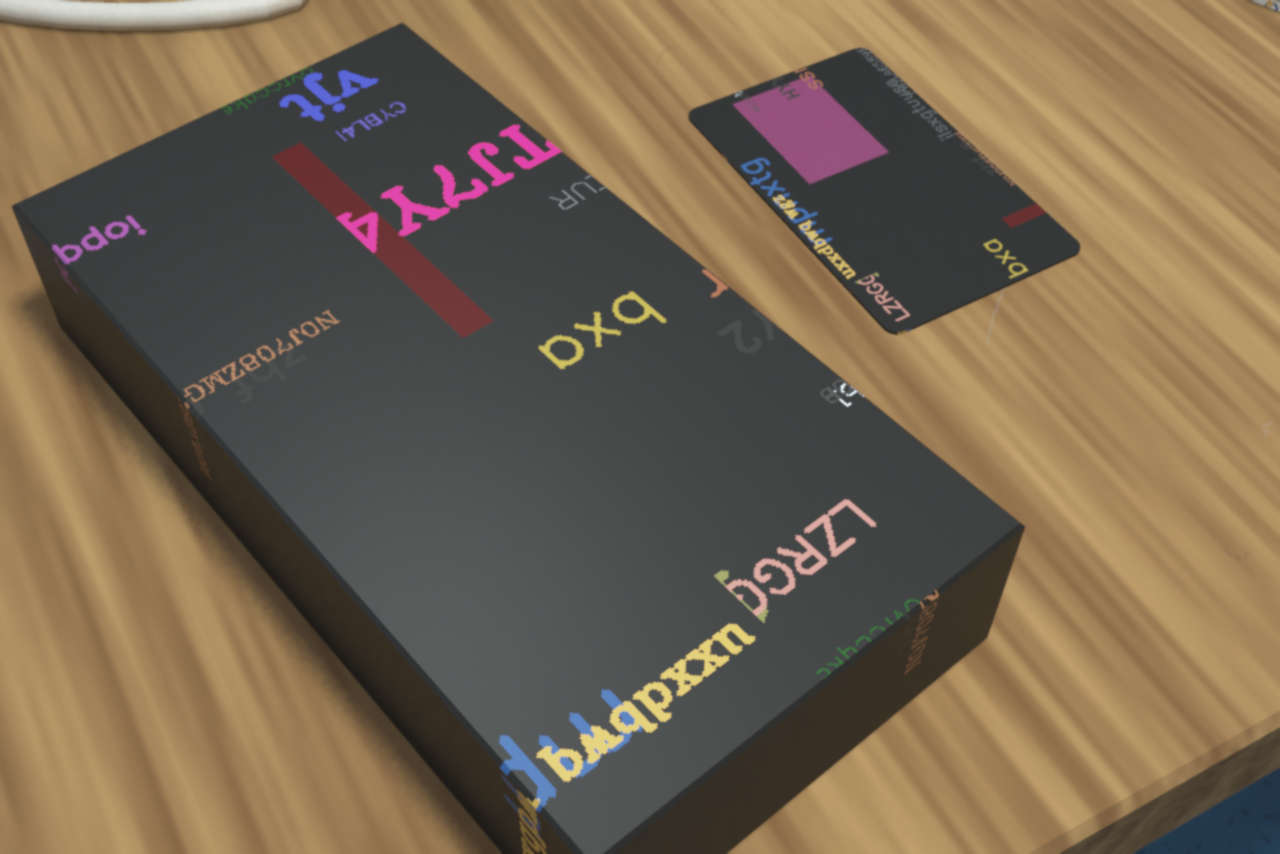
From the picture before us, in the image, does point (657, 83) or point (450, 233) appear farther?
point (657, 83)

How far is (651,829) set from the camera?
0.739 ft

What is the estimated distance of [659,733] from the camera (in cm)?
23.2

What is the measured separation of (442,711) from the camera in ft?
0.786

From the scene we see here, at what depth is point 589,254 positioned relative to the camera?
29.7 cm

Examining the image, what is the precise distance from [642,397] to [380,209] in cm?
7.0

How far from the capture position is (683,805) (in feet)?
0.749

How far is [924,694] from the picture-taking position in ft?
0.913

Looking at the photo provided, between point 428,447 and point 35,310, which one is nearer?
point 428,447

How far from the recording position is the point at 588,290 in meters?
0.291

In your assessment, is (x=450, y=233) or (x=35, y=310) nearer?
(x=450, y=233)

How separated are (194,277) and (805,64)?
17.3 centimetres

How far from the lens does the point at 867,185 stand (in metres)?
0.363

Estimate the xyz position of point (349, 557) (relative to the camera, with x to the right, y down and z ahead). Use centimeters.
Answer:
(-4.7, 2.1, 25.2)

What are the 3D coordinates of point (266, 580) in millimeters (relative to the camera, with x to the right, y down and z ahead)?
(-70, 29, 292)

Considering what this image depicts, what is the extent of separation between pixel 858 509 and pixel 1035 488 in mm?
64

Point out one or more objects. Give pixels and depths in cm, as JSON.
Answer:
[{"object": "box", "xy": [519, 454], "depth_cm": 26.6}]
